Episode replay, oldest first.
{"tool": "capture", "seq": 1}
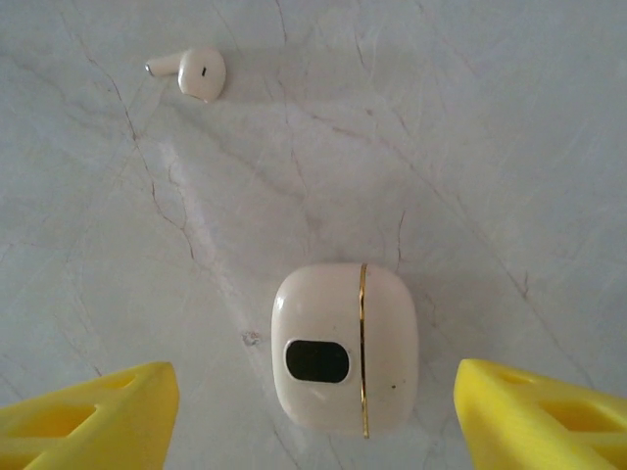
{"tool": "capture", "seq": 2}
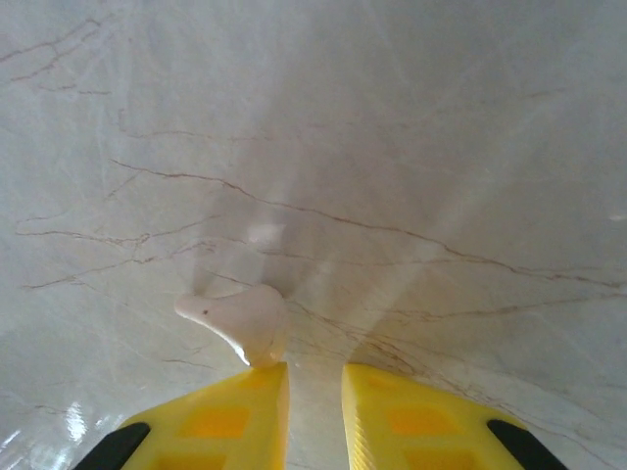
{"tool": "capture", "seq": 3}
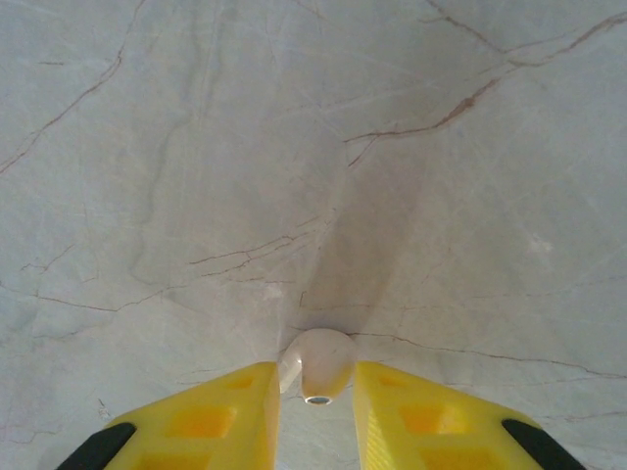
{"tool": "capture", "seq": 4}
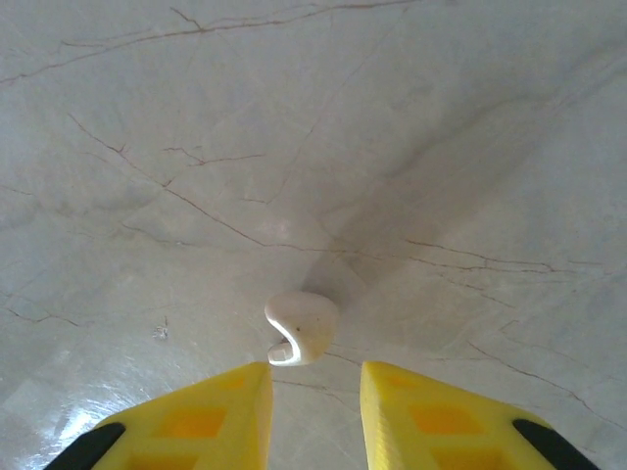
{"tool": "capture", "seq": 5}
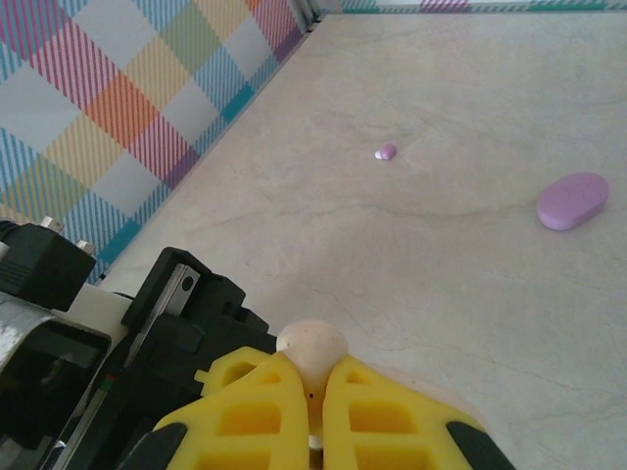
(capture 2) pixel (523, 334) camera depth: 7.0 cm
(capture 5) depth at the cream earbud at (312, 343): 8.5 cm
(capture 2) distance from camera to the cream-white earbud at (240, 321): 8.4 cm
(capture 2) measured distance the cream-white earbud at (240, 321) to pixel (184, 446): 3.0 cm
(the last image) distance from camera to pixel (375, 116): 54.1 cm
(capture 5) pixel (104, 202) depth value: 64.7 cm
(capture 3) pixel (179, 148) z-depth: 9.0 cm
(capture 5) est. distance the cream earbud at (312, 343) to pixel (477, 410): 29.0 cm
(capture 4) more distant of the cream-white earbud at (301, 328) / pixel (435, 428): the cream-white earbud at (301, 328)
